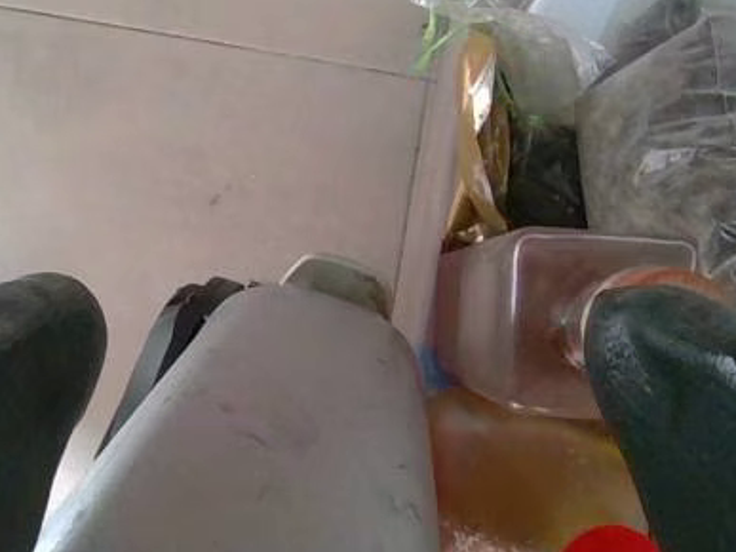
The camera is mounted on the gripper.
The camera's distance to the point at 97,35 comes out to 560 mm.
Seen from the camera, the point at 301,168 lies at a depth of 579 mm.
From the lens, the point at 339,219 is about 583 mm away.
